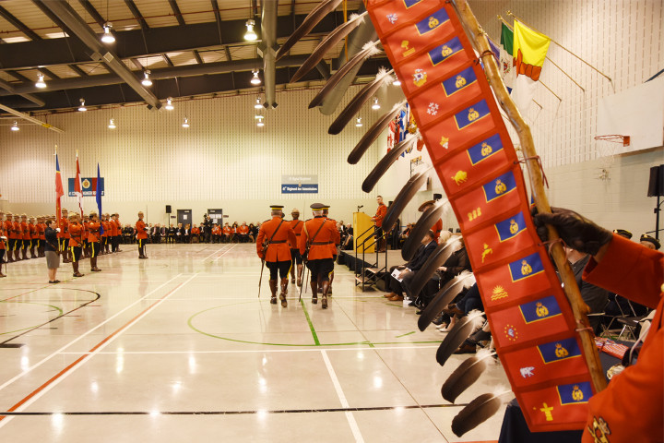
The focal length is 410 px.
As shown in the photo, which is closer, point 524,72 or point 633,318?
point 633,318

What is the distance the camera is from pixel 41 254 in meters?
19.4

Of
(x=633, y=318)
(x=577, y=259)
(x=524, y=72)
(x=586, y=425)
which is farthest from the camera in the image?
(x=524, y=72)

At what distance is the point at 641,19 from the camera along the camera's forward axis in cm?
688

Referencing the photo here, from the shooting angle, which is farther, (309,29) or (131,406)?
(131,406)

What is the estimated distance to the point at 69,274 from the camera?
1238 centimetres

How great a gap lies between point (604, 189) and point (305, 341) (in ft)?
20.8

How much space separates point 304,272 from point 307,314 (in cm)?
513

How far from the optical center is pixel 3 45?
48.6ft

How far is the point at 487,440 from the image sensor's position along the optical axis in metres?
3.04

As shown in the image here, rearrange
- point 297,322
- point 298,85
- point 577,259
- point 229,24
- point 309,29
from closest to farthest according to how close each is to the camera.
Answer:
point 309,29, point 577,259, point 297,322, point 229,24, point 298,85

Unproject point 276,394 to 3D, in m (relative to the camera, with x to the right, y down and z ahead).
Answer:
(-0.53, 1.64, 3.92)

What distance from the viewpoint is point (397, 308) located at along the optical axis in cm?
784

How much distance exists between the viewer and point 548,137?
9.55 m

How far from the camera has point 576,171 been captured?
8516 mm

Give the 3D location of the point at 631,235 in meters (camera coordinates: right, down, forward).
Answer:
(4.63, 0.22, 6.38)

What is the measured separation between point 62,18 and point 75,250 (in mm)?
6542

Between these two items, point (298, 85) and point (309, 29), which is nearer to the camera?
point (309, 29)

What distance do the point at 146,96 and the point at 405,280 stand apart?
60.6ft

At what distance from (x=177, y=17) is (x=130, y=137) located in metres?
14.1

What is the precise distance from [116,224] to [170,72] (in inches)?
292

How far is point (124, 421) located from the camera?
3.39 m

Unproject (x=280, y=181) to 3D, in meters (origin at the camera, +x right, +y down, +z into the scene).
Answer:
(-3.32, -2.60, 26.75)
